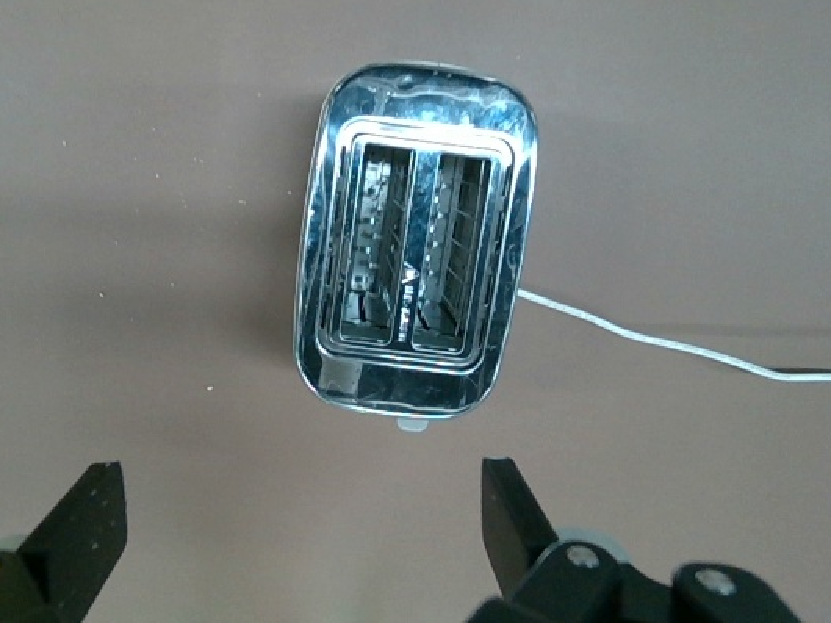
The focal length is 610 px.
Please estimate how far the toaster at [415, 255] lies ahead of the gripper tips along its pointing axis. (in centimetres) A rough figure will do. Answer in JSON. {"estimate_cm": 26}
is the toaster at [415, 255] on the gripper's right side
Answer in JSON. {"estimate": true}
